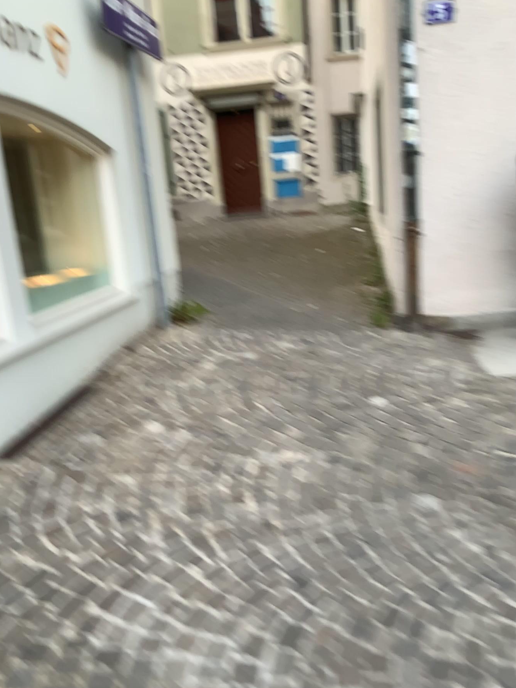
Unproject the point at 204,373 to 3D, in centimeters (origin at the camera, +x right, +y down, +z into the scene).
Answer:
(-38, 21, 434)

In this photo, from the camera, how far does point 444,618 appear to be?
2019 mm

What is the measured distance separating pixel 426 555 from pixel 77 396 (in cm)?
252

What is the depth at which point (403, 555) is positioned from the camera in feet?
7.67

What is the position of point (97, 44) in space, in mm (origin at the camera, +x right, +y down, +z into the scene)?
(-1231, -2298, 4654)

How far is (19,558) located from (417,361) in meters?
2.95

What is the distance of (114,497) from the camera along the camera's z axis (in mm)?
2776

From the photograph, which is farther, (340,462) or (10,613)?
(340,462)

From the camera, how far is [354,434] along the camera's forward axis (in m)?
3.32

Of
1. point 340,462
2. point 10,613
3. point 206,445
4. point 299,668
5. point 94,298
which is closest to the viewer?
point 299,668

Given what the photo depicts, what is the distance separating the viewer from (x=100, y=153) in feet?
15.6

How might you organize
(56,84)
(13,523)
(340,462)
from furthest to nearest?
1. (56,84)
2. (340,462)
3. (13,523)

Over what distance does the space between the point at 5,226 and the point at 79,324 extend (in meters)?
0.98

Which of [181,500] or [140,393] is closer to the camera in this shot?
[181,500]

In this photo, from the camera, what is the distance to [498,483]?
280 centimetres

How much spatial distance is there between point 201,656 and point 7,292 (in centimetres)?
233

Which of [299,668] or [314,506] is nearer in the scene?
[299,668]

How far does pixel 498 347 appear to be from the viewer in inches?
182

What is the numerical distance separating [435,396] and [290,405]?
0.88 m

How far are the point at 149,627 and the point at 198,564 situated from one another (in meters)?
0.34

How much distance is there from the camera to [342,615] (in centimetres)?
204

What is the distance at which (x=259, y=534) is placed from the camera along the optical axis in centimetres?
248

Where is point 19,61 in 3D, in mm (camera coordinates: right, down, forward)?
(-1378, -1631, 3506)
